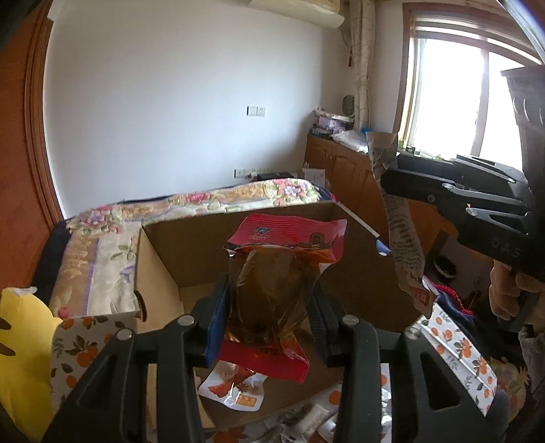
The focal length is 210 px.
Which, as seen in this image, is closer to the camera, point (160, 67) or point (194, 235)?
point (194, 235)

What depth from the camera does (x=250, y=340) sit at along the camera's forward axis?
92 mm

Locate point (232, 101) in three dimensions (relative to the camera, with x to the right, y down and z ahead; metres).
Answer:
(-0.339, -1.021, 1.594)

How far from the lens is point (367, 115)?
5.583 feet

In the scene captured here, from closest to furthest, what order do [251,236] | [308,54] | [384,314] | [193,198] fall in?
[251,236] → [384,314] → [193,198] → [308,54]

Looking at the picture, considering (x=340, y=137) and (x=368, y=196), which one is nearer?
(x=368, y=196)

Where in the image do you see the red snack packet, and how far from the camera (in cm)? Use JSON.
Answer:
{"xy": [271, 290], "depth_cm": 9.9}

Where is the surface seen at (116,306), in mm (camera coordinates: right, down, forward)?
(-463, 250, 473)

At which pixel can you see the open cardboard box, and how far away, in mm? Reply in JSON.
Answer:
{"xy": [187, 244], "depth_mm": 274}

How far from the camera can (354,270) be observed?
317 millimetres

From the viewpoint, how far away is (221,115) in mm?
1628

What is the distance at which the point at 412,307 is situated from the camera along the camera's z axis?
0.705 ft

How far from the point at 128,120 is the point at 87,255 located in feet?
4.08

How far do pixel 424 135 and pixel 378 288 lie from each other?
1.84 metres

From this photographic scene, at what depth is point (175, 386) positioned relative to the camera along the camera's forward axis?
42 millimetres

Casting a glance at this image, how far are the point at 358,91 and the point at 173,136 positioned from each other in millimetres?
1698

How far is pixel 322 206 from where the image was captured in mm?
342

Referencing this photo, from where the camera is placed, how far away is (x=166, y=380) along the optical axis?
0.141ft

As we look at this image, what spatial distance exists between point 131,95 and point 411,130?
2.38 meters
